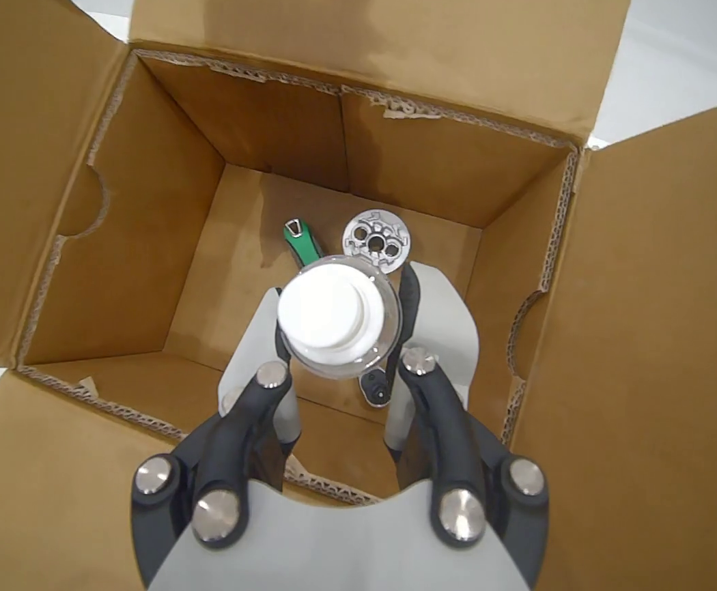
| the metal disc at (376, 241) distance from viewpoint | 29.7 centimeters |
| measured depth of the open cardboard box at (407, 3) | 17.4 centimeters |
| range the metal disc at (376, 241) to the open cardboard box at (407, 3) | 17.4 centimeters |
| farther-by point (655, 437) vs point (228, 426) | 3.7 centimeters |
